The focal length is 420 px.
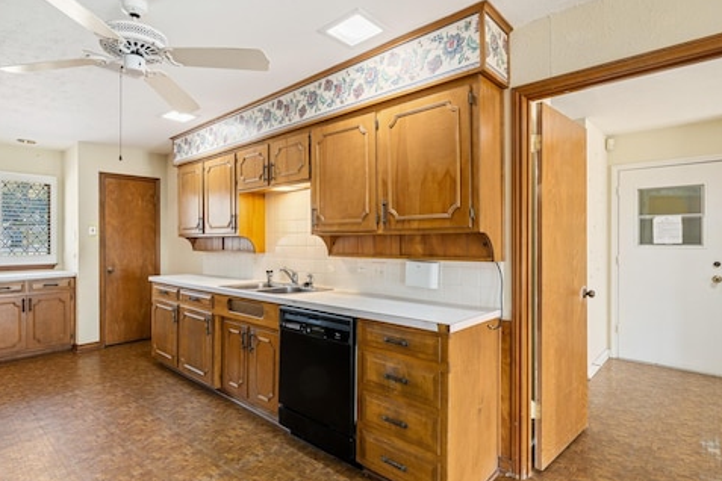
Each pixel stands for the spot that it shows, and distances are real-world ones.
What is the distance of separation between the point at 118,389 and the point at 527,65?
3944mm

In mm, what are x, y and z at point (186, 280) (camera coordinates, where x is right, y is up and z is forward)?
(-1730, -396, 3983)

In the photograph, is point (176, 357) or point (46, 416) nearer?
point (46, 416)

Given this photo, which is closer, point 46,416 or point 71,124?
point 46,416

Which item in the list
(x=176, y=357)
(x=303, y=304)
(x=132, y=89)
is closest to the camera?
(x=303, y=304)

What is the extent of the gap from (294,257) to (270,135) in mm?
1091

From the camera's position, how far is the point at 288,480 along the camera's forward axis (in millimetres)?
2273

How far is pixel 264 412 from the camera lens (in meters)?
3.02

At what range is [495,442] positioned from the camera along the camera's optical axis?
8.17 feet

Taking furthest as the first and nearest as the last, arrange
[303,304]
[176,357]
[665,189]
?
[665,189]
[176,357]
[303,304]

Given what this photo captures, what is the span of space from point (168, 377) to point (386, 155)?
2982mm

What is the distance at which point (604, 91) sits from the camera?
11.2ft

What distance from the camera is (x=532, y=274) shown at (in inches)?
99.3

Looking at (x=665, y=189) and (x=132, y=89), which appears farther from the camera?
(x=665, y=189)

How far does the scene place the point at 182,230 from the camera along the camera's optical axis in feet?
15.2

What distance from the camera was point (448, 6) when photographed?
2237 millimetres

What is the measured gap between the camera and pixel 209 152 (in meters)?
4.14

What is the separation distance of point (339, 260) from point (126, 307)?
11.1 feet

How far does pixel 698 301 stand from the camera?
14.7 ft

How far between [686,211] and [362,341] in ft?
13.0

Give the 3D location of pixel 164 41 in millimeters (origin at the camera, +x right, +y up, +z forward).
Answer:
(-941, 947, 1920)

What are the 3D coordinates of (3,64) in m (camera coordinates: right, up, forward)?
(-2.42, 1.19, 2.60)

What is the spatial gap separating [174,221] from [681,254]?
5728 mm
